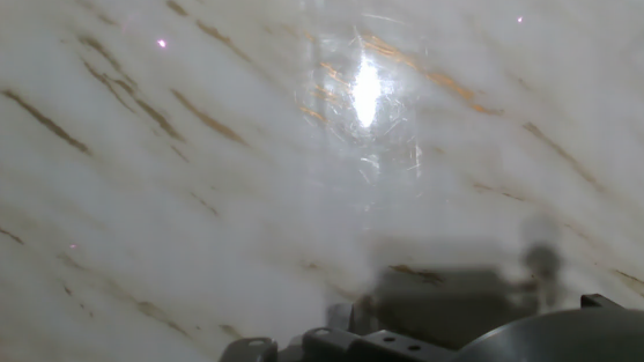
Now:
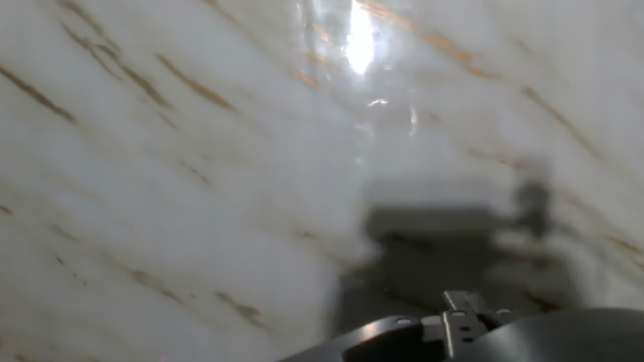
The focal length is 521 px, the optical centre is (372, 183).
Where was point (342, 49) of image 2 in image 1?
[350, 85]
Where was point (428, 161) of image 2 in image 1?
[432, 194]
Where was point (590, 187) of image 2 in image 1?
[593, 221]
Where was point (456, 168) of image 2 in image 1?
[460, 201]
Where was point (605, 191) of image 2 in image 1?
[609, 225]
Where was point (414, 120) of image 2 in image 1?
[419, 154]
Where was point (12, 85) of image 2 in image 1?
[30, 117]
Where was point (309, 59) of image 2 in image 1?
[317, 94]
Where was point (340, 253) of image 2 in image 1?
[345, 286]
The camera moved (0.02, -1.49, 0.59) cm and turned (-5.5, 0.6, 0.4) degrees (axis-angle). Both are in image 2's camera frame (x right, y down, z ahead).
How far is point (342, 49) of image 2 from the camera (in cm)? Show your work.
Match in image 1: (350, 85)
Lens distortion: small
Corrected for the turn = (350, 85) rotated by (5.5, -0.6, -0.4) degrees = (343, 32)
Disparity in y = 32 − 49 = -17 px
Pixels from centre = 32 − 183 = -151 px
Depth = (focal length × move down − pixels from centre × move ahead) / disparity = (521 × (-1.49) − (-151) × 0.59) / (-17) = (-776.29 − (-89.09)) / (-17) = -687.2 / (-17) = 40.4 cm
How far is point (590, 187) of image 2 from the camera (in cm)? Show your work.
Match in image 1: (593, 221)
Lens distortion: small
Corrected for the turn = (593, 221) rotated by (5.5, -0.6, -0.4) degrees = (586, 169)
Disparity in y = 169 − 187 = -18 px
Pixels from centre = 169 − 183 = -14 px
Depth = (focal length × move down − pixels from centre × move ahead) / disparity = (521 × (-1.49) − (-14) × 0.59) / (-18) = (-776.29 − (-8.26)) / (-18) = -768.03 / (-18) = 42.7 cm
